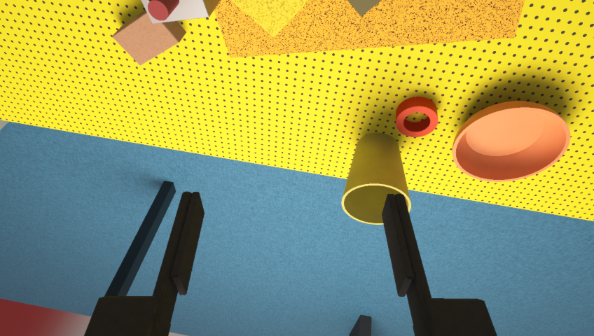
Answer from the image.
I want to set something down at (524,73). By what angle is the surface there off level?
about 0°
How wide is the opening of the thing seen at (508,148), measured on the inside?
about 0.117 meters
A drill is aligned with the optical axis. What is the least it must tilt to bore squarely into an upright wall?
about 41°
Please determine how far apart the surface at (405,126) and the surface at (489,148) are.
about 0.120 meters
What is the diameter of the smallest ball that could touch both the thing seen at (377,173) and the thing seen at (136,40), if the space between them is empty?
about 0.258 meters
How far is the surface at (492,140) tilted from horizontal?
about 0°
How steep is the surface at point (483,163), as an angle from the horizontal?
about 53°
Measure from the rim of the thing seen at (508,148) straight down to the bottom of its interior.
about 0.029 meters
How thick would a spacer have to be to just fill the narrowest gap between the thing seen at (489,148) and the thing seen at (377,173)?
about 0.062 meters
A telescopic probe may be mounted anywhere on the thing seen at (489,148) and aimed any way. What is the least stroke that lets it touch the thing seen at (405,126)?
about 0.025 meters
